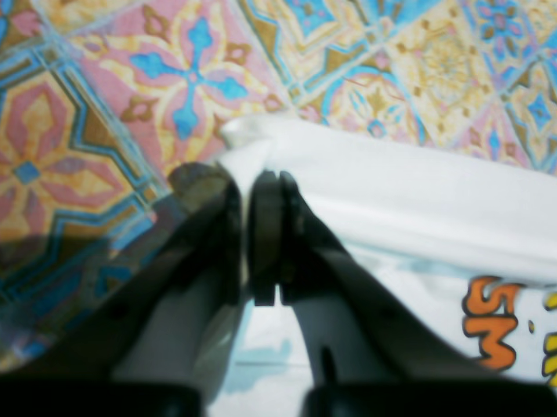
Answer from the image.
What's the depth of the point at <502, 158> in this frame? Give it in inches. 10.4 in
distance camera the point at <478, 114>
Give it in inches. 10.1 in
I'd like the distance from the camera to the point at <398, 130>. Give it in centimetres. 21.9 cm
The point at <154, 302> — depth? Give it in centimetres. 6.4 cm
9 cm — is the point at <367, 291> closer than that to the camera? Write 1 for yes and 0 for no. 1
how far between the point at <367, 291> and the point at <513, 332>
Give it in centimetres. 24.5 cm
